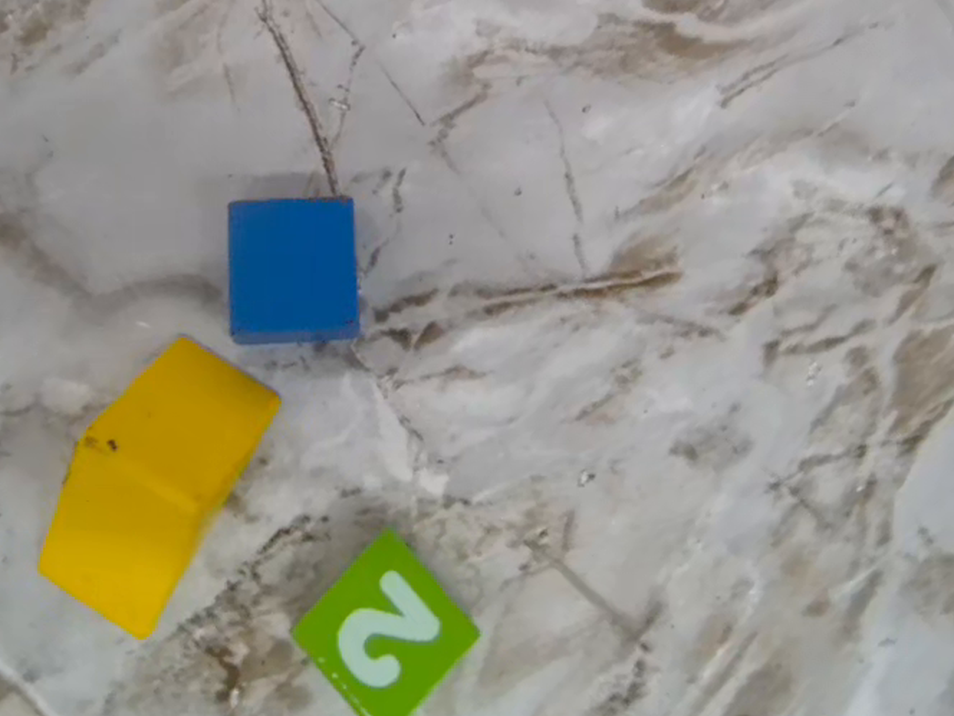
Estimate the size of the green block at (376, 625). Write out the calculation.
Physical span: about 2.9 cm
Edges: (335, 584), (436, 685)
Span in pixels = sqrt((436 - 335)^2 + (685 - 584)^2) = 143 px
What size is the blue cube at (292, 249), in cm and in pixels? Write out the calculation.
Physical span: about 3.1 cm
Edges: (291, 199), (294, 340)
Span in pixels = sqrt((294 - 291)^2 + (340 - 199)^2) = 141 px
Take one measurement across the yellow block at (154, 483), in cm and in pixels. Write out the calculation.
Physical span: about 3.0 cm
Edges: (80, 441), (210, 515)
Span in pixels = sqrt((210 - 80)^2 + (515 - 441)^2) = 150 px
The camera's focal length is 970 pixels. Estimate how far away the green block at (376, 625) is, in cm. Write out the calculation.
Depth = focal length * physical span / span in pixels = 970 * 2.9 / 143 = 19.7 cm
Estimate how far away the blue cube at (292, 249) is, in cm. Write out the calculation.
Depth = focal length * physical span / span in pixels = 970 * 3.1 / 141 = 21.3 cm
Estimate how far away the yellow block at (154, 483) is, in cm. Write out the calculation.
Depth = focal length * physical span / span in pixels = 970 * 3.0 / 150 = 19.4 cm
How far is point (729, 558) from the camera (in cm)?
23.4
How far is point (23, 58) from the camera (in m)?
0.250
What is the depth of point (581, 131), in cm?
25.8
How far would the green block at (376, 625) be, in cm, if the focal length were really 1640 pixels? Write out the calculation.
Depth = focal length * physical span / span in pixels = 1640 * 2.9 / 143 = 33.3 cm
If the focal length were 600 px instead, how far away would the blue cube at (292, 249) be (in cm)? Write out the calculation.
Depth = focal length * physical span / span in pixels = 600 * 3.1 / 141 = 13.2 cm
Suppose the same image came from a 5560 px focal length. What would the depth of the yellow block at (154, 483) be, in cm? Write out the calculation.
Depth = focal length * physical span / span in pixels = 5560 * 3.0 / 150 = 111.2 cm
